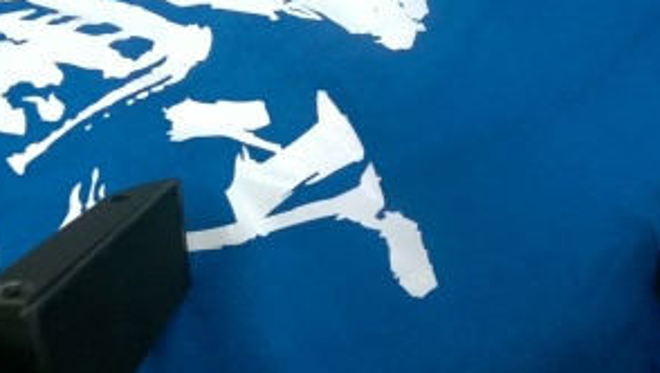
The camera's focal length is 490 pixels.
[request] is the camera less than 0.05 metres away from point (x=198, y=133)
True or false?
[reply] False.
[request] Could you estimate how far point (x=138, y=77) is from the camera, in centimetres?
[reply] Around 12 centimetres.
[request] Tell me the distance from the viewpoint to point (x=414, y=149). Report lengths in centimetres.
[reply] Around 9 centimetres.
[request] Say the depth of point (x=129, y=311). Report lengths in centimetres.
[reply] Around 7 centimetres.
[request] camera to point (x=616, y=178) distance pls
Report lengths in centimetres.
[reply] Around 8 centimetres.
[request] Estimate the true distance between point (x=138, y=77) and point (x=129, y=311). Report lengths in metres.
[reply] Around 0.07 metres.
